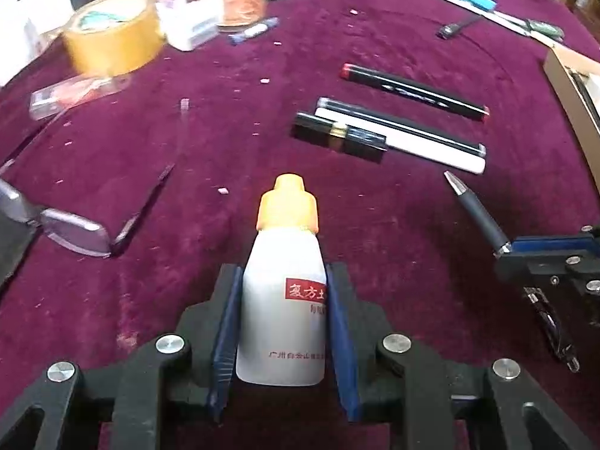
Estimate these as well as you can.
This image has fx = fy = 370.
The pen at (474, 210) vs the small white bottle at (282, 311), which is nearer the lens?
The small white bottle.

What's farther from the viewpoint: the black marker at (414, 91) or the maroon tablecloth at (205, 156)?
The black marker.

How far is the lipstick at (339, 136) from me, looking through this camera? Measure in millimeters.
272 mm.

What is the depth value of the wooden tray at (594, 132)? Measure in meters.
0.28 m.

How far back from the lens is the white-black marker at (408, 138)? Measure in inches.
11 in.

